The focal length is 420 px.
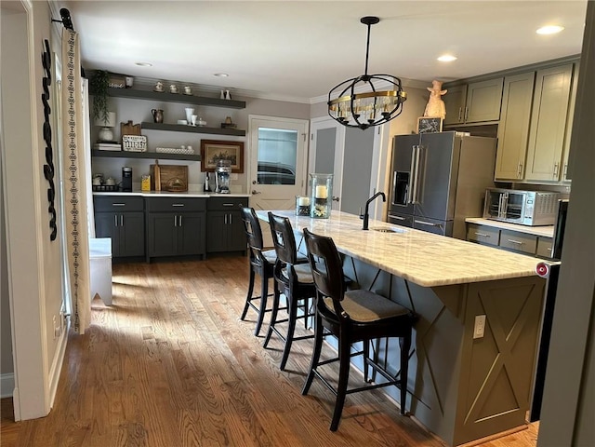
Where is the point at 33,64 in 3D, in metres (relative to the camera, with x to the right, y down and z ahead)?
(-1.26, -0.75, 1.97)

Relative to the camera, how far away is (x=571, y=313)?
0.79m

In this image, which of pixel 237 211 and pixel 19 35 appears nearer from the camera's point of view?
pixel 19 35

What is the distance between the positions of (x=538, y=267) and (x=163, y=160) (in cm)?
542

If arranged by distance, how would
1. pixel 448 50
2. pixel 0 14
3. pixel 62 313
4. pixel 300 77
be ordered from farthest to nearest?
pixel 300 77 → pixel 448 50 → pixel 62 313 → pixel 0 14

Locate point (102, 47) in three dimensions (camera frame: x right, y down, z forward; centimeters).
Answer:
(-182, -165, 389)

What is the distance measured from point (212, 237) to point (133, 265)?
1.06m

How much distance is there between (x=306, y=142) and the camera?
654 cm

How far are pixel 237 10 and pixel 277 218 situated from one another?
1457 mm

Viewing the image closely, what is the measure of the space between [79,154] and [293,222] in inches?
63.3

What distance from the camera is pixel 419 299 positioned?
2201mm

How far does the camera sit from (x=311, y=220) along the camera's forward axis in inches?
137

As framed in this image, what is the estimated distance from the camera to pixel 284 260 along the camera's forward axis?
2.66 meters

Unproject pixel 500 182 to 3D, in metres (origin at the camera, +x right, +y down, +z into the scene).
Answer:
(2.23, -0.44, 4.55)

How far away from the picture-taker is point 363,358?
2.58 m

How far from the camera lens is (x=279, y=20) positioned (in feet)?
9.84

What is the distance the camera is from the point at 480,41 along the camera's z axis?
130 inches

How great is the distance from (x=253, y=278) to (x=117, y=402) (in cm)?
142

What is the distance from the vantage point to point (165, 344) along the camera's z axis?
3041mm

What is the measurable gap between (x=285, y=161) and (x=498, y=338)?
16.0 ft

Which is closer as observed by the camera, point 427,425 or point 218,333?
point 427,425

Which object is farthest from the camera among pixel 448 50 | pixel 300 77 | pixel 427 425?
pixel 300 77
